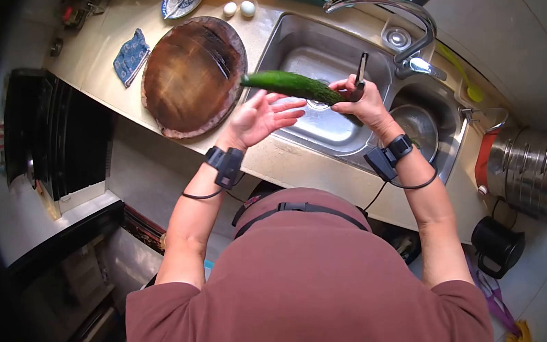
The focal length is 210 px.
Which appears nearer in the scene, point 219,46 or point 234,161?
point 234,161

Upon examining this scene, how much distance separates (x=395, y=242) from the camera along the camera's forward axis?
1148 mm

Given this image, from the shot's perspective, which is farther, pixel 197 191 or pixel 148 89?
pixel 148 89

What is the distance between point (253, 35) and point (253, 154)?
0.351 meters

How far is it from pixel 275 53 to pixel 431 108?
58.9cm

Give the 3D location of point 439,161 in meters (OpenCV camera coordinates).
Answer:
(0.583, -0.024, 0.585)

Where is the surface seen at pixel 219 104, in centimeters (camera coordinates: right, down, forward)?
(-15.1, -17.7, 54.5)

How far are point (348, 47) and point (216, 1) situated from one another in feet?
1.525

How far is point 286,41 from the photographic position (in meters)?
0.575

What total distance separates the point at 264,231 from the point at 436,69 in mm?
561

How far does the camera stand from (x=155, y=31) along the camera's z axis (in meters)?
0.554

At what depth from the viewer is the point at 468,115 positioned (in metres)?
0.459

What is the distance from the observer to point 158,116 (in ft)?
1.892

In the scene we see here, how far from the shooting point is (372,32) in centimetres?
46.8

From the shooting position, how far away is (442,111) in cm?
55.8

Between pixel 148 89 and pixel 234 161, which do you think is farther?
pixel 148 89

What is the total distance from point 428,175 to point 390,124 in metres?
0.120

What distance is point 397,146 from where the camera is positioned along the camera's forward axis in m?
0.330

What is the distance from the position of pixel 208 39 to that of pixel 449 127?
0.849 meters

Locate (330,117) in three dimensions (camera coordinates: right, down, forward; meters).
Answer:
(0.204, -0.196, 0.735)

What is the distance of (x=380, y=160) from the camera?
353 millimetres
